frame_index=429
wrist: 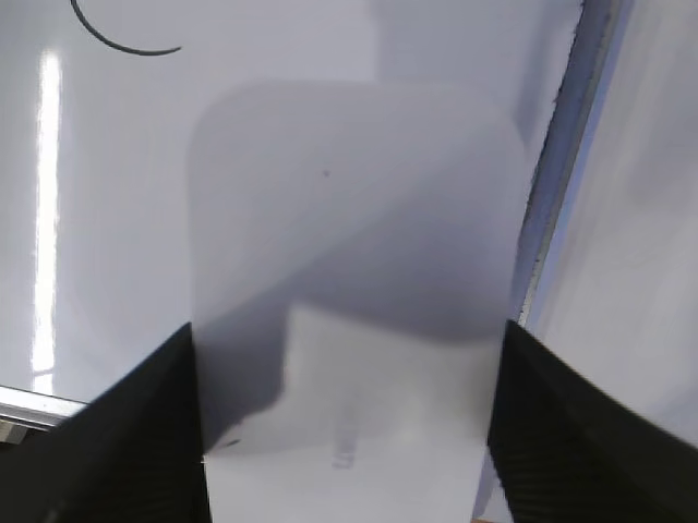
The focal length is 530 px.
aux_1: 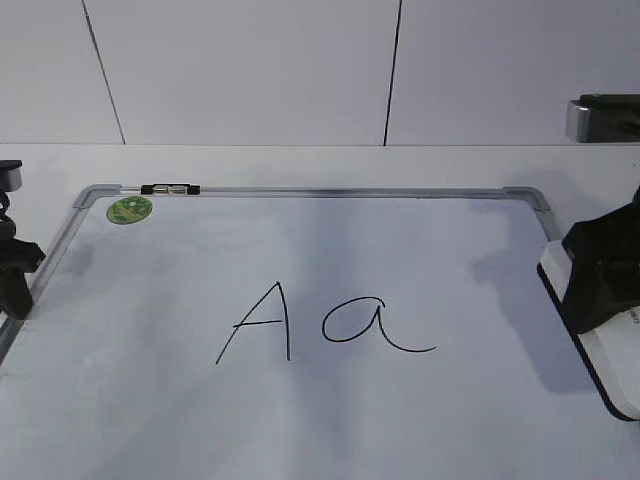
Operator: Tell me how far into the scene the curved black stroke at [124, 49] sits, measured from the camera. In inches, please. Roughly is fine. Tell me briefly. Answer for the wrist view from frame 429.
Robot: The camera is 10 inches from the curved black stroke at [124, 49].
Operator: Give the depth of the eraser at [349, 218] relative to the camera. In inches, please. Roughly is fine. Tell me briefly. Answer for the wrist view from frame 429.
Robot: About 4 inches from the camera.
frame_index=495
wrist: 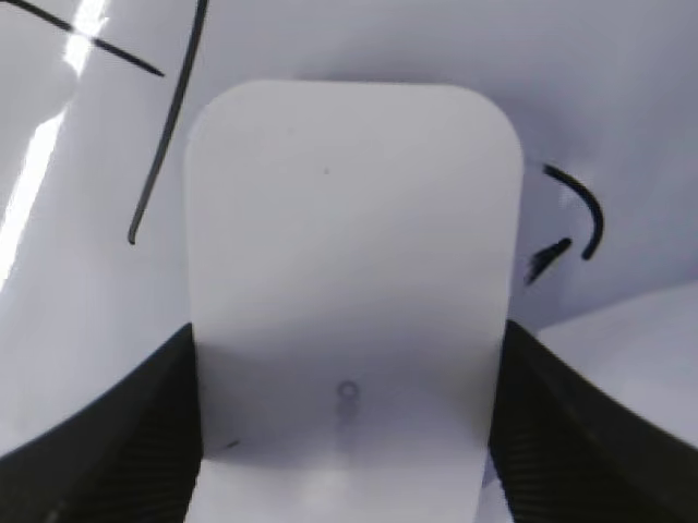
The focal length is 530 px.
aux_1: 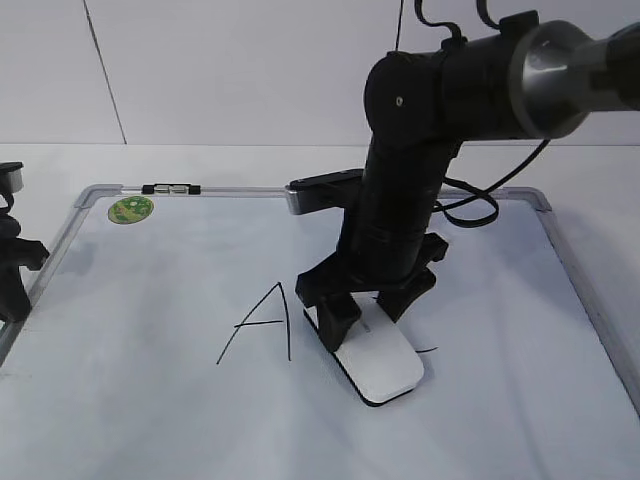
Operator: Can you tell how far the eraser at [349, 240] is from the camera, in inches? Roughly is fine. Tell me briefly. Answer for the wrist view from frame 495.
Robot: Its depth is about 4 inches.
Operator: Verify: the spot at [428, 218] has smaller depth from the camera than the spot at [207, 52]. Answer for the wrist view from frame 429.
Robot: Yes.
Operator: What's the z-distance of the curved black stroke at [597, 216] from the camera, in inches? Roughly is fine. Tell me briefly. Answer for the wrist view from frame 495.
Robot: Around 6 inches.
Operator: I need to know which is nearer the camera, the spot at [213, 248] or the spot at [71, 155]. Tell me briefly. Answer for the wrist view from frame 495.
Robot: The spot at [213, 248] is closer to the camera.
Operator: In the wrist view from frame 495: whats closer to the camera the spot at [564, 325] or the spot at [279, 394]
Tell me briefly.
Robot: I'd say the spot at [279, 394].
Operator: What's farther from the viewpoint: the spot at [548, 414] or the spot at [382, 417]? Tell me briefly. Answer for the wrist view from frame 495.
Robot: It's the spot at [382, 417].
